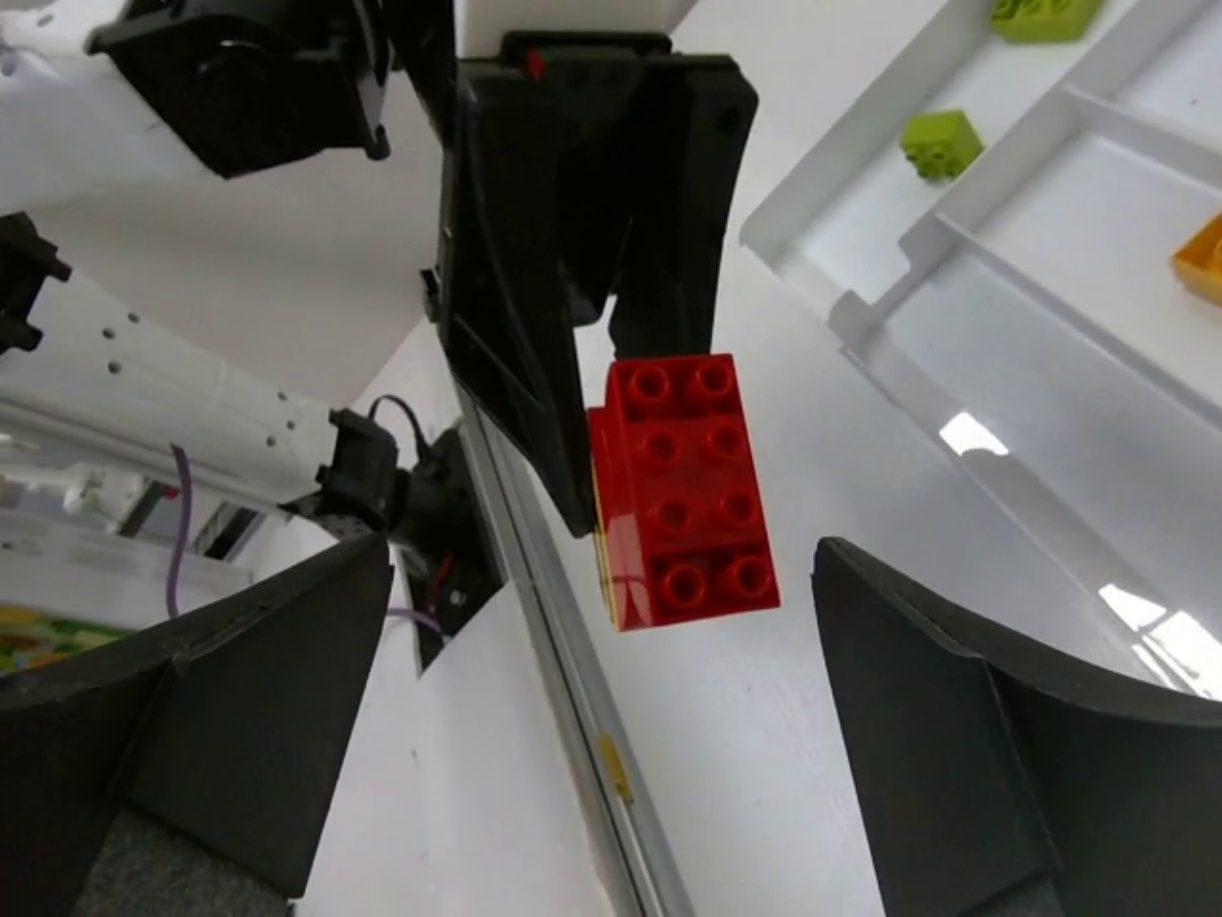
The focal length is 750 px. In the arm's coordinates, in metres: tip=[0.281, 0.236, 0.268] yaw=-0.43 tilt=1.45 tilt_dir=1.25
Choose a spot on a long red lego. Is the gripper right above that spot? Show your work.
Long red lego: at (684, 554)
Going straight down, the gripper lands at: (684, 587)
Offset right in the picture ≈ -0.001 m
Offset up in the picture ≈ 0.009 m
Picture right, in the arm's axes = (cos(yaw), sin(yaw)) = (cos(-0.43), sin(-0.43)) = (0.909, -0.417)
Picture up, in the arm's axes = (-sin(yaw), cos(yaw)) = (0.417, 0.909)
Move = offset right × picture right + offset up × picture up = -0.001 × (0.909, -0.417) + 0.009 × (0.417, 0.909) = (0.003, 0.009) m
Goal = tip + move = (0.281, 0.236) + (0.003, 0.009) = (0.284, 0.245) m
Length of the move = √(0.003² + 0.009²) = 0.009 m
Lined up (within 0.02 m)? 0.009 < 0.02, so yes
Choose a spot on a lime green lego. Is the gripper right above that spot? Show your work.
Lime green lego: at (940, 142)
Going straight down, the gripper lands at: (684, 587)
Offset right in the picture ≈ 0.050 m
Offset up in the picture ≈ 0.294 m
Picture right, in the arm's axes = (cos(yaw), sin(yaw)) = (cos(-0.43), sin(-0.43)) = (0.909, -0.417)
Picture up, in the arm's axes = (-sin(yaw), cos(yaw)) = (0.417, 0.909)
Move = offset right × picture right + offset up × picture up = 0.050 × (0.909, -0.417) + 0.294 × (0.417, 0.909) = (0.168, 0.246) m
Goal = tip + move = (0.281, 0.236) + (0.168, 0.246) = (0.449, 0.482) m
Length of the move = √(0.168² + 0.246²) = 0.298 m
Lined up (within 0.02 m)? 0.298 ≥ 0.02, so no
